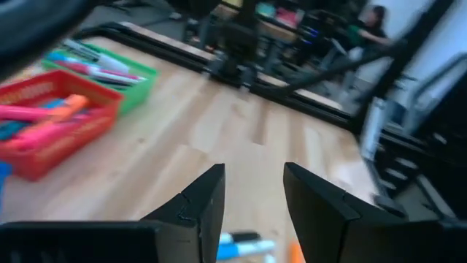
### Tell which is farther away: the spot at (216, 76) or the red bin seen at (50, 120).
spot at (216, 76)

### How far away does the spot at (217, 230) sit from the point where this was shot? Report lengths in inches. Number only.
3.3

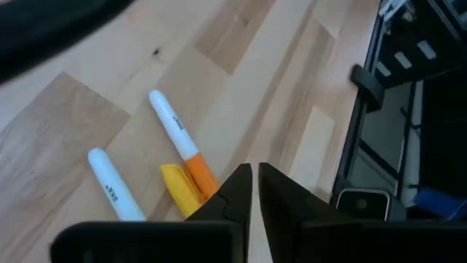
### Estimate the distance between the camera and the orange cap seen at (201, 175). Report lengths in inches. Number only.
6.2

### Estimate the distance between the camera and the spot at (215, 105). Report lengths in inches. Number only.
7.3

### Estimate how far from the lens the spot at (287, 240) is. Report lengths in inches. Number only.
2.7

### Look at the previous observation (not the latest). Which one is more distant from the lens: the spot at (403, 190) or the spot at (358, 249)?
spot at (403, 190)

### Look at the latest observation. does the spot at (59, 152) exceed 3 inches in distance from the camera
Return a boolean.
True

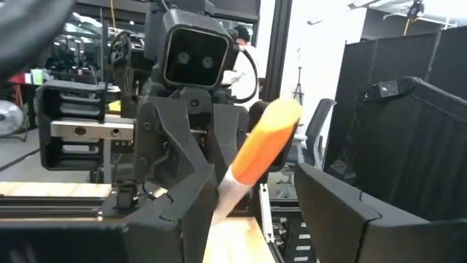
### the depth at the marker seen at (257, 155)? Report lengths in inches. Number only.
3.8

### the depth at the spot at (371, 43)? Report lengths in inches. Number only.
89.6

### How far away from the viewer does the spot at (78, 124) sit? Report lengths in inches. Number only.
6.0

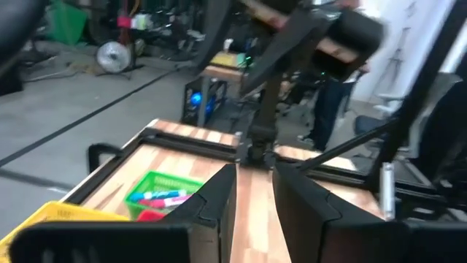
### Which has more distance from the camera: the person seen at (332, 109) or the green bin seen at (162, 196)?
person

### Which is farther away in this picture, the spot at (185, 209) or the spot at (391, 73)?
spot at (391, 73)

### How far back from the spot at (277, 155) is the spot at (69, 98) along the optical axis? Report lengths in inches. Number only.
86.2

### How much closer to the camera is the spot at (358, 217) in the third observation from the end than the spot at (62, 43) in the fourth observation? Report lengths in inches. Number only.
169.2

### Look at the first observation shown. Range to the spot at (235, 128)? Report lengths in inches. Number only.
18.5

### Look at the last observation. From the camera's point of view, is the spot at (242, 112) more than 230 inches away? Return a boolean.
False

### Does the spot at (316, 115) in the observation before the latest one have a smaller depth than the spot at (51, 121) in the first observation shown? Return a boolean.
False

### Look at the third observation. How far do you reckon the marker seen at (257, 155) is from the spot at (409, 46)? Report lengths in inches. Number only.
95.0

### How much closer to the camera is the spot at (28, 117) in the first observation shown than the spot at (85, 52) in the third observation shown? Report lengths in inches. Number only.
145.9

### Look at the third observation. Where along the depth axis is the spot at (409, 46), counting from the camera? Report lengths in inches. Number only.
75.3

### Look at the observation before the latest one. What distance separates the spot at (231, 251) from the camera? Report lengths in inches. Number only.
21.5

